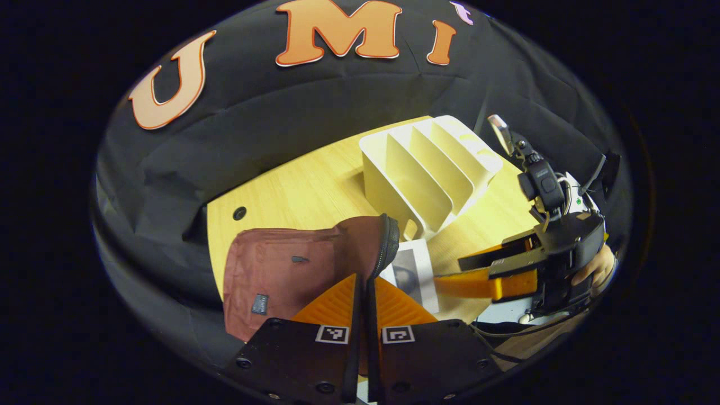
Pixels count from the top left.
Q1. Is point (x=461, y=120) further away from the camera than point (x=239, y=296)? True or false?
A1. true

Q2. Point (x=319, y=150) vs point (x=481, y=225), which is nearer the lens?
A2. Point (x=481, y=225) is the nearer one.

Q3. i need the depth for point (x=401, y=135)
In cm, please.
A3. 42.5 centimeters from the camera.

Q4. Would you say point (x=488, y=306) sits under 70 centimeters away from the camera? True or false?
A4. true

